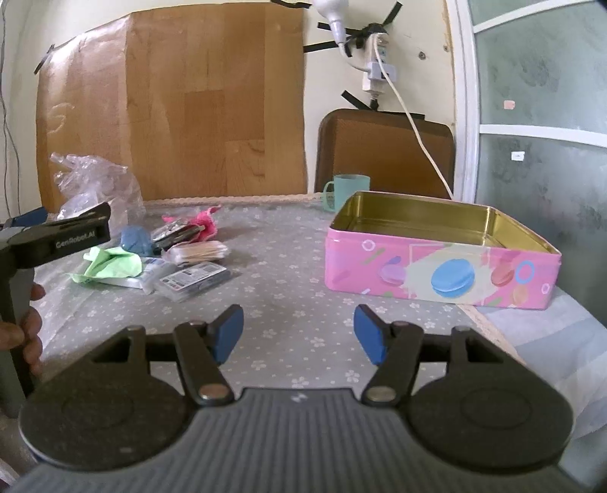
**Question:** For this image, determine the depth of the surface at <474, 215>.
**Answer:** Around 18.8 inches.

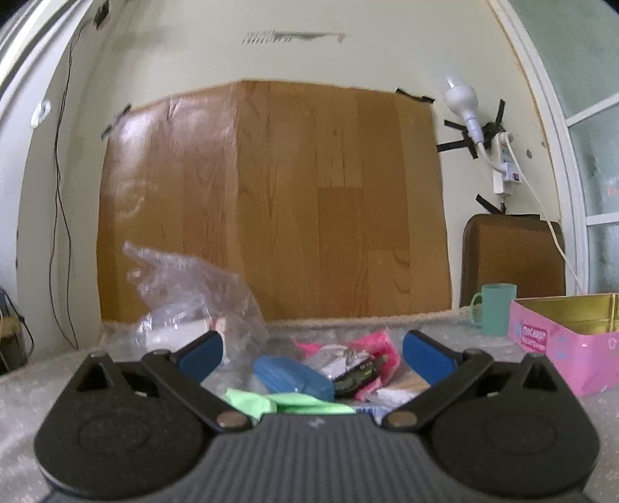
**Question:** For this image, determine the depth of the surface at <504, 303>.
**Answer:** Around 18.2 inches.

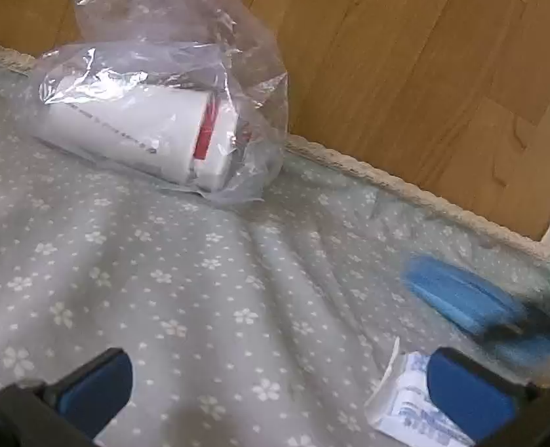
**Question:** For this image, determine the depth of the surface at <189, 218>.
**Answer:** Around 13.0 inches.

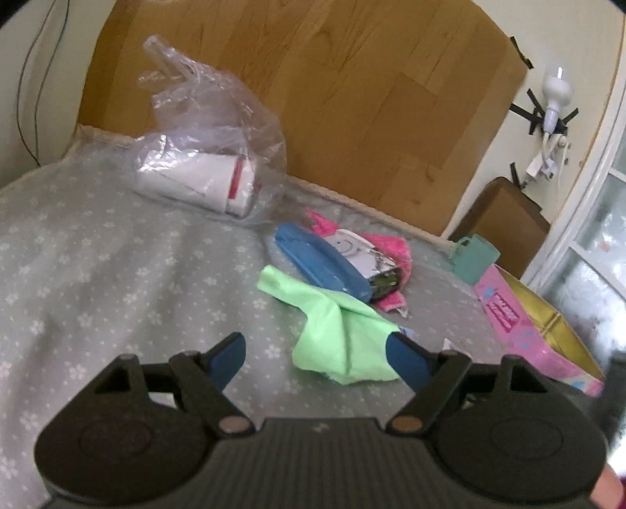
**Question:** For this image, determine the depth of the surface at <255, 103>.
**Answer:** Around 13.8 inches.

